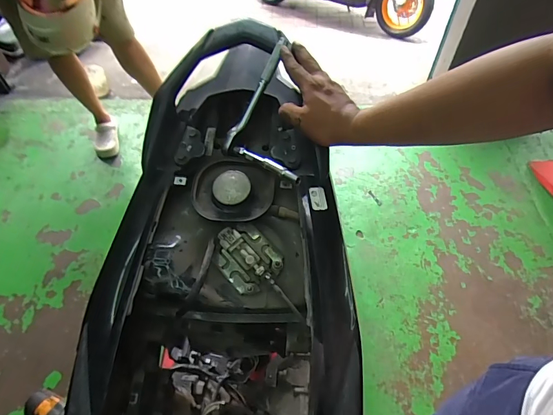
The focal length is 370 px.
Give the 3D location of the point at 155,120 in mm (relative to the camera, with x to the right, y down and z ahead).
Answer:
(-182, -130, 552)

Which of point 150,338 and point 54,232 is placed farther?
point 54,232

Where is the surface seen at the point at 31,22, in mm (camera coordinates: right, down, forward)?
(-720, -545, 1082)

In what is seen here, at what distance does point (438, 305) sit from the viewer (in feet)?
4.486

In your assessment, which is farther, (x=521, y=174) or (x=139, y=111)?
(x=139, y=111)

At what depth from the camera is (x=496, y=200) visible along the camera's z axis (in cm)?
165.7

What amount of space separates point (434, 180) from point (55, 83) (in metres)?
2.153

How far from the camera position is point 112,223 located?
5.250 ft

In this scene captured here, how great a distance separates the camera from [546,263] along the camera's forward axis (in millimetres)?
1473

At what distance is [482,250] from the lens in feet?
4.932

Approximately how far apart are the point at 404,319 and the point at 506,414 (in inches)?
36.90

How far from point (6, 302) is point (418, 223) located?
1.660 metres

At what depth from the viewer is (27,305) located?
1.360 meters

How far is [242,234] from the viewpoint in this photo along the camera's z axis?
521 mm

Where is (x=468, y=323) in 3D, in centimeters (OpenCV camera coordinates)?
(69.5, 41.9, 132.8)

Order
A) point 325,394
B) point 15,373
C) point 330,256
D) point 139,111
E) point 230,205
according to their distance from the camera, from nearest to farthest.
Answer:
1. point 325,394
2. point 230,205
3. point 330,256
4. point 15,373
5. point 139,111

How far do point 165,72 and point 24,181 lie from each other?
1.042m

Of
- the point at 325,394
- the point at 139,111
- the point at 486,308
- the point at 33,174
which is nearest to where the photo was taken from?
the point at 325,394

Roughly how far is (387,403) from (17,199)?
1699mm

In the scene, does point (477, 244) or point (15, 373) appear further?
point (477, 244)

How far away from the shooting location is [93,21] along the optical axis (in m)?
1.223

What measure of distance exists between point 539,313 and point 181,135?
1450 millimetres

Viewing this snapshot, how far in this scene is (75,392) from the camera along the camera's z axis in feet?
1.504
